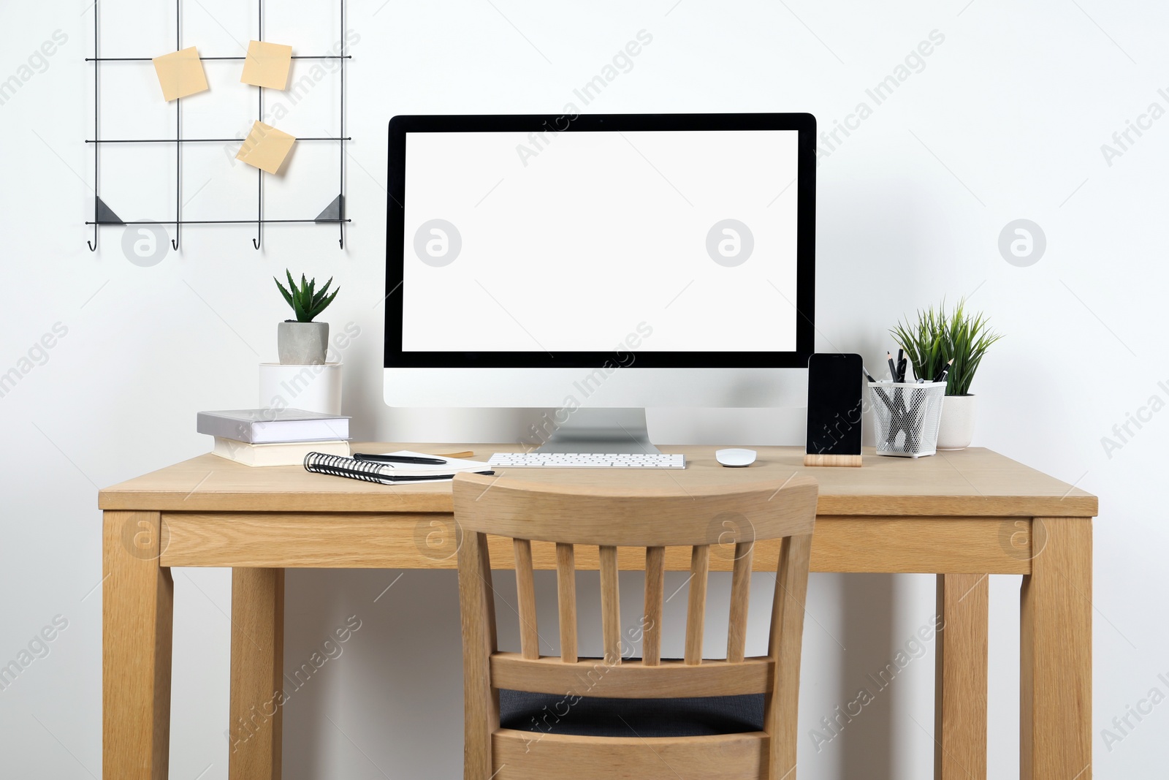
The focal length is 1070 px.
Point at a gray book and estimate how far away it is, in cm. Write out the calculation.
Pixel: (272, 426)
Opposite edges: (196, 423), (348, 427)
Span in the image = √((348 - 196)² + (427 - 423)²) = 152 px
True span ≈ 22.5 cm
Depth = focal length × true span / span in the image = 1070 × 22.5 / 152 = 158.4 cm
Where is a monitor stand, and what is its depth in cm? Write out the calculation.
Pixel: (601, 433)
Opposite edges: (537, 448), (648, 432)
Span in the image = √((648 - 537)² + (448 - 432)²) = 112 px
True span ≈ 17.7 cm
Depth = focal length × true span / span in the image = 1070 × 17.7 / 112 = 169.1 cm
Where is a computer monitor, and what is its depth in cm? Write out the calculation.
Pixel: (599, 264)
Opposite edges: (389, 275), (812, 257)
Span in the image = √((812 - 389)² + (275 - 257)²) = 423 px
True span ≈ 64.7 cm
Depth = focal length × true span / span in the image = 1070 × 64.7 / 423 = 163.7 cm
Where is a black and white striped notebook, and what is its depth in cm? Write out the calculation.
Pixel: (386, 469)
Opposite edges: (304, 464), (494, 471)
Span in the image = √((494 - 304)² + (471 - 464)²) = 190 px
True span ≈ 25.2 cm
Depth = focal length × true span / span in the image = 1070 × 25.2 / 190 = 141.9 cm
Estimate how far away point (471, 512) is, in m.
1.130
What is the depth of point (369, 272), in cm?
194.8
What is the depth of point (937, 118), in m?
1.898
